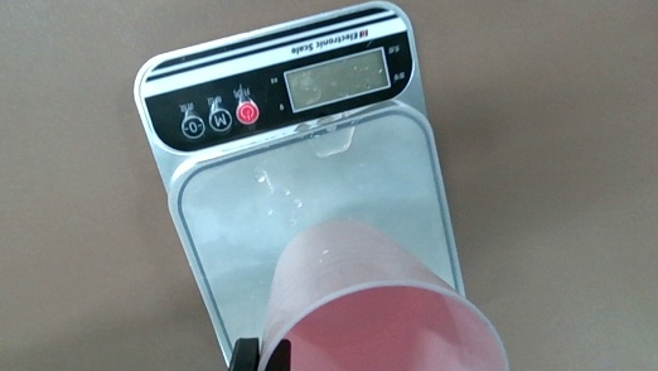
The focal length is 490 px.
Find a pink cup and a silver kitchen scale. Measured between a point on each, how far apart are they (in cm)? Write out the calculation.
Pink cup: at (382, 336), depth ≈ 21.0 cm
Silver kitchen scale: at (286, 128), depth ≈ 25.8 cm
Offset in the image plane ≈ 10.4 cm
Depth offset = 25.8 - 21.0 = 4.8 cm
Total distance = √(offset in the image plane² + depth offset²) = √(10.4² + 4.8²) = 11.5 cm
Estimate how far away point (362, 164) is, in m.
0.257
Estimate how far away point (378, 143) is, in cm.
25.5
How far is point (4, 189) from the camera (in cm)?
26.9
